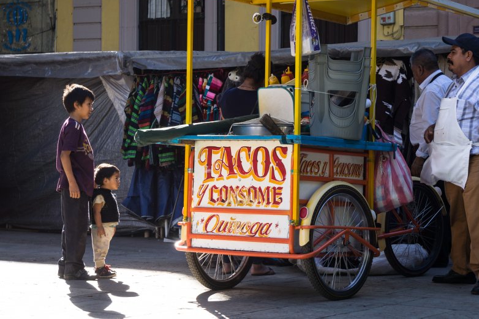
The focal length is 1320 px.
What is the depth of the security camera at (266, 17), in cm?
1078.6
